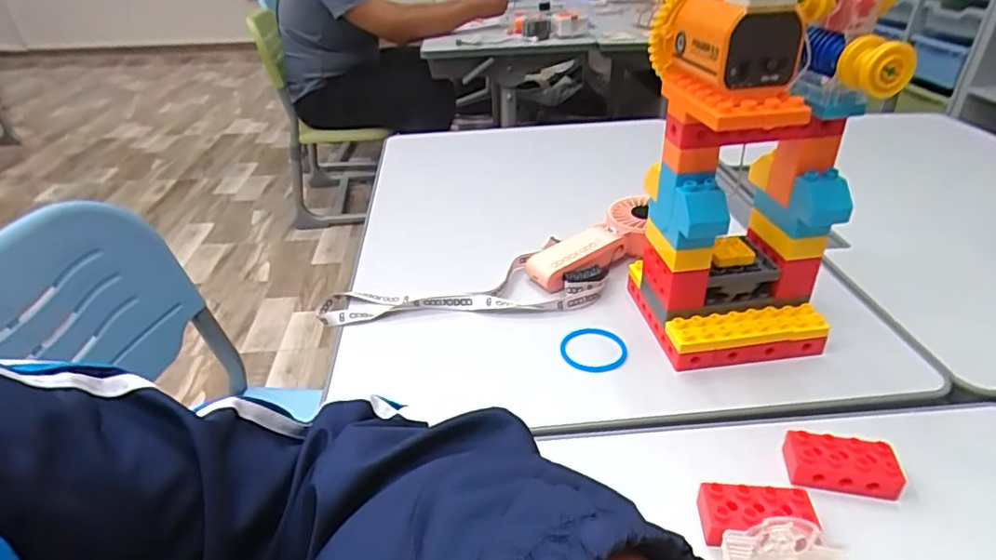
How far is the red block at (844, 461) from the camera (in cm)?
37.8
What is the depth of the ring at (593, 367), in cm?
49.5
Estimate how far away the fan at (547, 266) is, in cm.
56.8
